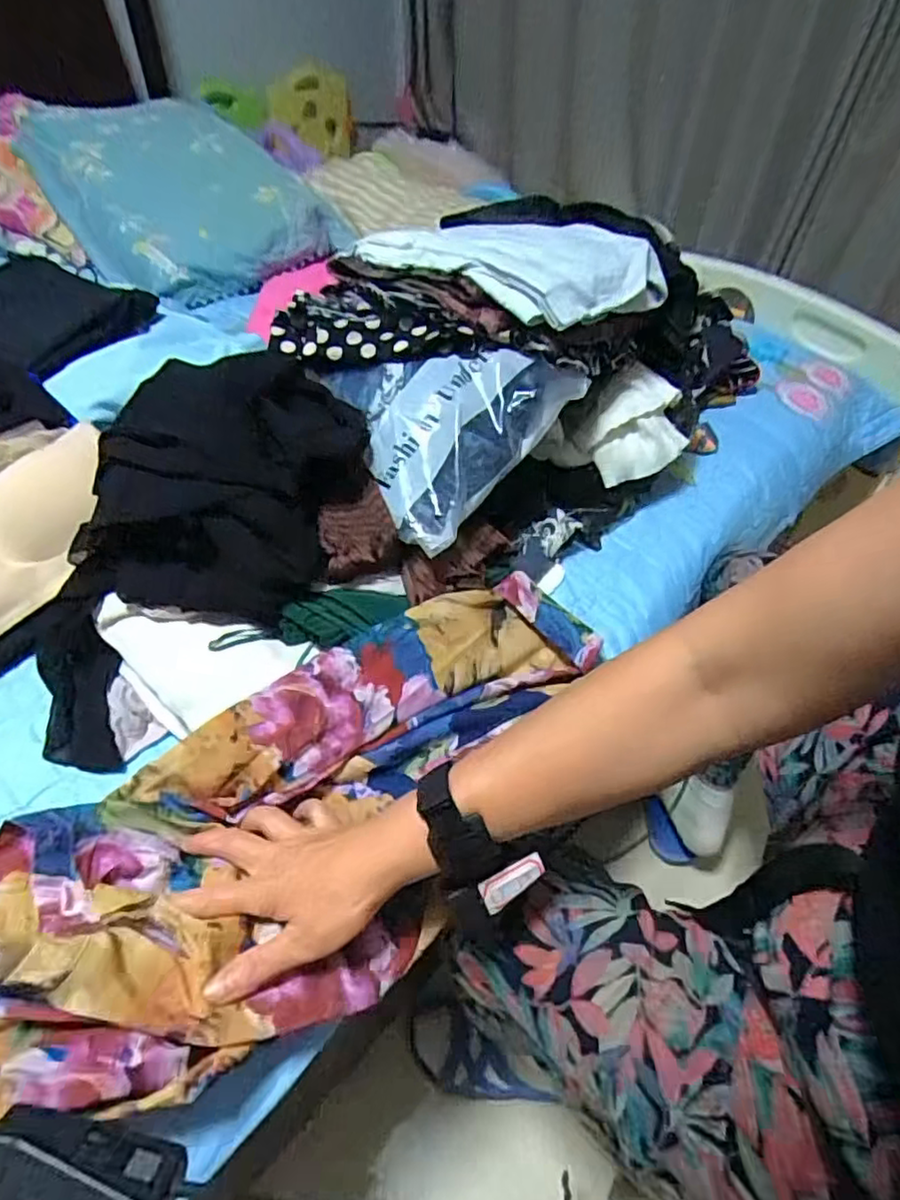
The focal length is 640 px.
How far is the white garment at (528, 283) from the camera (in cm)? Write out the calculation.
Endpoints: (354, 254), (656, 254)
Real size ≈ 31.2 cm
Size in the image = 656 − 354 = 302 px
Distance from the camera = focal length × real size / size in the image = 640 × 31.2 / 302 = 66.1 cm
